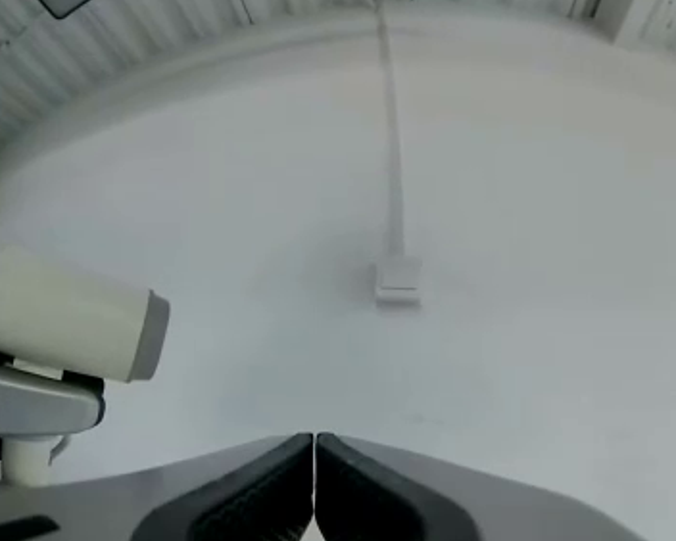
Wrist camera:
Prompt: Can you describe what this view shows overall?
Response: The view looks up at a large, plain white wall with a small white box mounted on it and a thin strip running from the box up to a ribbed ceiling. A rounded off-white object with a grey end sticks in from the left. Dark gripper fingers are visible at the bottom edge.

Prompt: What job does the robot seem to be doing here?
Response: No task is clear from this view, as the gripper is just facing a mostly bare wall.

Prompt: Which has more distance from the camera: point (546, 474) or point (100, 160)?
Response: point (100, 160)

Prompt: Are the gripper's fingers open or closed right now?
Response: Closed, or very nearly so.

